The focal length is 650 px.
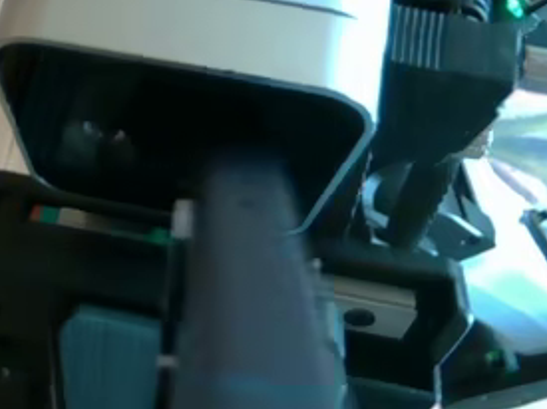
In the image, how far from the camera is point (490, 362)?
412 millimetres

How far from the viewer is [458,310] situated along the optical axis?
0.431ft

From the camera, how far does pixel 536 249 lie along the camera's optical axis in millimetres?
329

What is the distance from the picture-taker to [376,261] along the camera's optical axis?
13.1cm

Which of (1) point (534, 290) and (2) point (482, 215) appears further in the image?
(1) point (534, 290)

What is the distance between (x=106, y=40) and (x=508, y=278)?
28.8 cm

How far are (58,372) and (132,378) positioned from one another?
0.043 feet

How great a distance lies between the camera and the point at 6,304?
0.382 feet

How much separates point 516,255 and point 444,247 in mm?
77

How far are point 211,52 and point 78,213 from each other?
0.193 feet

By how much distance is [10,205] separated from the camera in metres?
0.119

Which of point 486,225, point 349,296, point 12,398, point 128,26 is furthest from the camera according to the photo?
point 12,398

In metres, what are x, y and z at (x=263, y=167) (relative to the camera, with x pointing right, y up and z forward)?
(-0.002, 0.005, 0.090)

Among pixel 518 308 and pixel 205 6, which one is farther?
pixel 518 308

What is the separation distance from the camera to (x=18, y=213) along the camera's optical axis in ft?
0.388

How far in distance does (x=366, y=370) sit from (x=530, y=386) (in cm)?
30.0

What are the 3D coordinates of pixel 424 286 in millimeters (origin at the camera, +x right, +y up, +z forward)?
(28, -16, 132)

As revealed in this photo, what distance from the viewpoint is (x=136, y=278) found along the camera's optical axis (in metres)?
0.115

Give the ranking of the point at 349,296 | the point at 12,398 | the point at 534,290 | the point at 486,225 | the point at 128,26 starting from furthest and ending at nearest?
the point at 12,398 → the point at 534,290 → the point at 486,225 → the point at 349,296 → the point at 128,26

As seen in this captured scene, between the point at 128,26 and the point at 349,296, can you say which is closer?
the point at 128,26

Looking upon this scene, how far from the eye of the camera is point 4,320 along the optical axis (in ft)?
0.397

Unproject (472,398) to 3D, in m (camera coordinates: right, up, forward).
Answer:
(0.118, -0.119, 0.419)
